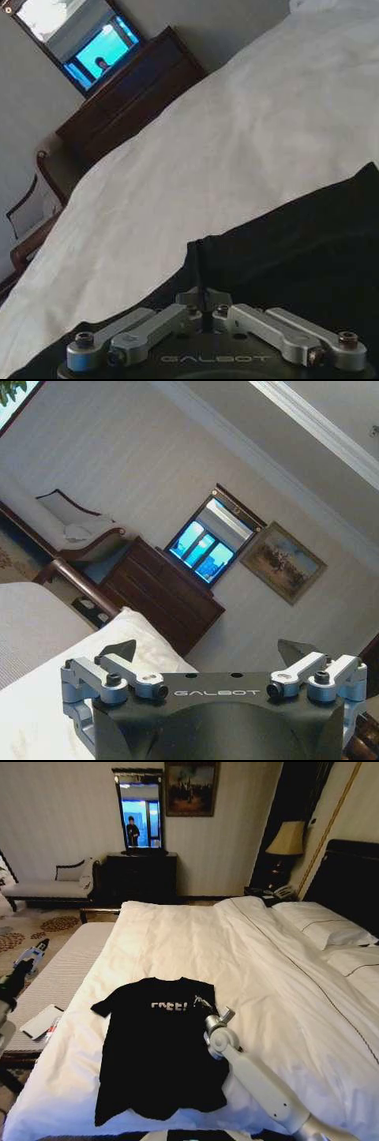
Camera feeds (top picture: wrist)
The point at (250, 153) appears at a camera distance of 0.50 m.
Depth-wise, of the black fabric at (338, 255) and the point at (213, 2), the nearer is the black fabric at (338, 255).
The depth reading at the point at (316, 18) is 0.85 m.
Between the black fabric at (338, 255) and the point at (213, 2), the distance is 3.23 m.
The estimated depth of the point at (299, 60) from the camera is 0.64 m.
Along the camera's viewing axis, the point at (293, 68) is 0.63 m out.
